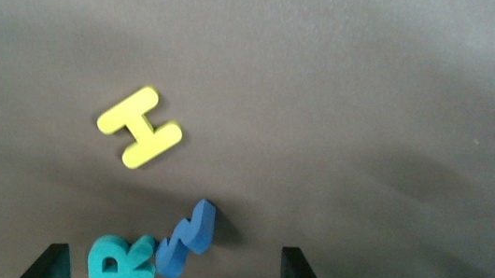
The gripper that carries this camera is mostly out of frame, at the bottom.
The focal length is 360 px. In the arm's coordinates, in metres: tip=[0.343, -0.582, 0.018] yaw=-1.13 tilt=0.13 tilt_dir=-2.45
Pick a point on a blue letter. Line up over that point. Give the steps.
Blue letter: pixel (186, 239)
Where the gripper would land: (176, 262)
Error right in the image ≈ 0.006 m
Error up in the image ≈ 0.012 m
Image right, in the arm's axes = (cos(yaw), sin(yaw)) = (cos(-1.13), sin(-1.13)) = (0.427, -0.904)
Image up, in the arm's axes = (-sin(yaw), cos(yaw)) = (0.904, 0.427)
Move = error right × image right + error up × image up = 0.006 × (0.427, -0.904) + 0.012 × (0.904, 0.427) = (0.013, 0.000) m
Target = tip + move = (0.343, -0.582) + (0.013, 0.000) = (0.356, -0.582) m
Distance to move = √(0.013² + 0.000²) = 0.013 m
Lined up before the move (within 0.02 m)? 0.013 < 0.02, so yes
